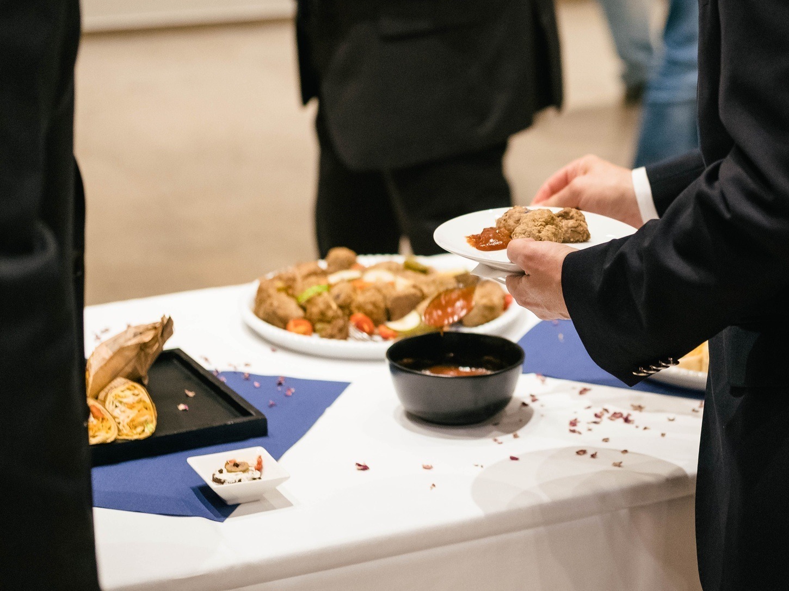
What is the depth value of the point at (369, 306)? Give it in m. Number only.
2.20
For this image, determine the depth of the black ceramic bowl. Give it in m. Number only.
1.92
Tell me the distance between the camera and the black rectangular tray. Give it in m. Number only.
1.90
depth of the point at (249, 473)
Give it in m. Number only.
1.77
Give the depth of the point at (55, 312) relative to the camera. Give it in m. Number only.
1.40
